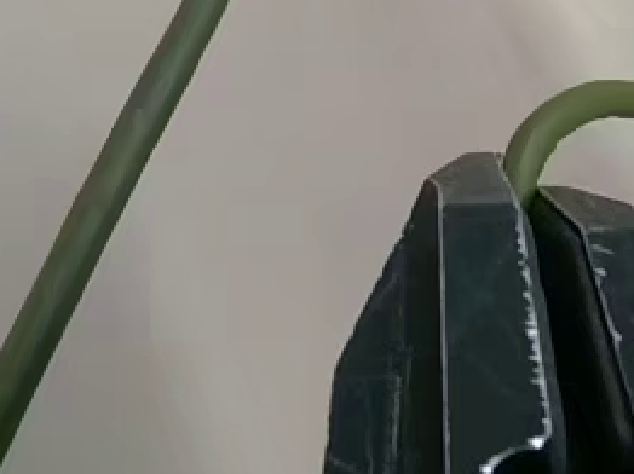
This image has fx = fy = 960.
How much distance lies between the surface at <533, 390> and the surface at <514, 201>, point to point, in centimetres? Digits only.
2.1
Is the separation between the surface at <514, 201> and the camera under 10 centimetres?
Yes.
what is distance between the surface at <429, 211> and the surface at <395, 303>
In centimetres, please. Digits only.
1.0
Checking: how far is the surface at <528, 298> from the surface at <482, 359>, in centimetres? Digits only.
0.7
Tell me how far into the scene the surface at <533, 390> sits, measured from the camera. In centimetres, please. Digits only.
6.3
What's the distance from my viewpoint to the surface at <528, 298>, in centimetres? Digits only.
6.9
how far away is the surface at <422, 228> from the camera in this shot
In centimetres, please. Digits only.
7.9
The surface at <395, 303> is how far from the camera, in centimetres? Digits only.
7.4
